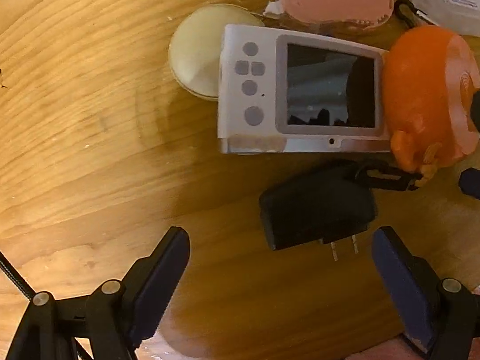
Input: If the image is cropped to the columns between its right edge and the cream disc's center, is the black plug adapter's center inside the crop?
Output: yes
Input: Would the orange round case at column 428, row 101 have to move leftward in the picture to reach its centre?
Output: yes
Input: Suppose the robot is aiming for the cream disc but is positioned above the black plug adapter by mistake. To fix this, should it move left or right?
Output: left
